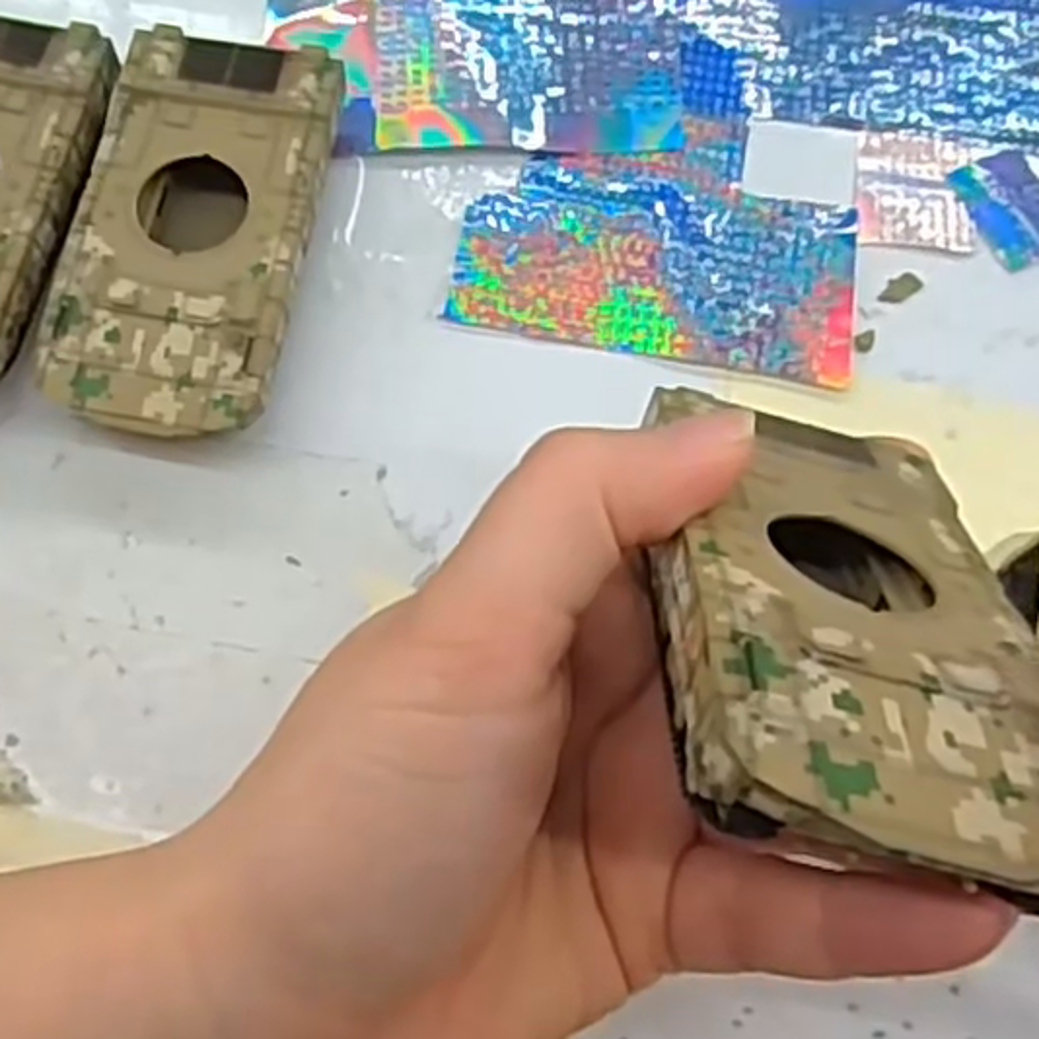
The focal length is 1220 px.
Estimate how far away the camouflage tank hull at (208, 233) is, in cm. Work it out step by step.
Edge pixels: (239, 42), (129, 435)
Physical span ≈ 9.3 cm
Span in the image = √((239 − 129)² + (435 − 42)²) = 408 px
Depth = focal length × physical span / span in the image = 1220 × 9.3 / 408 = 27.8 cm
